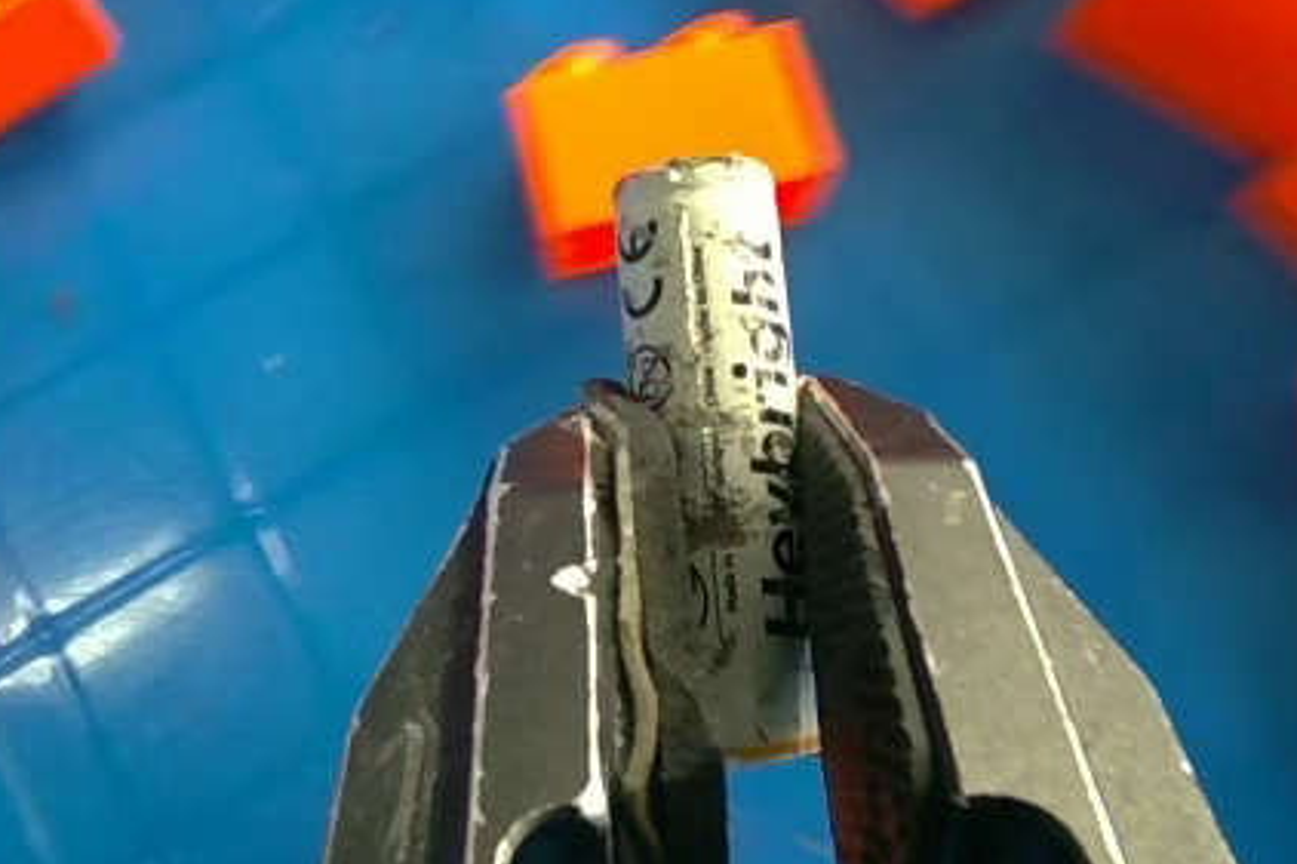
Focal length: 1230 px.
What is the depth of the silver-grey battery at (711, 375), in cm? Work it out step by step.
True size ≈ 4.7 cm
Endpoints: (688, 158), (752, 757)
Size in the image = √((752 - 688)² + (757 - 158)²) = 602 px
Depth = focal length · true size / size in the image = 1230 · 4.7 / 602 = 9.6 cm
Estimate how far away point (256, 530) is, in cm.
13.3
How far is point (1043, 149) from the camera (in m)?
0.145
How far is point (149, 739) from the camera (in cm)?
12.6
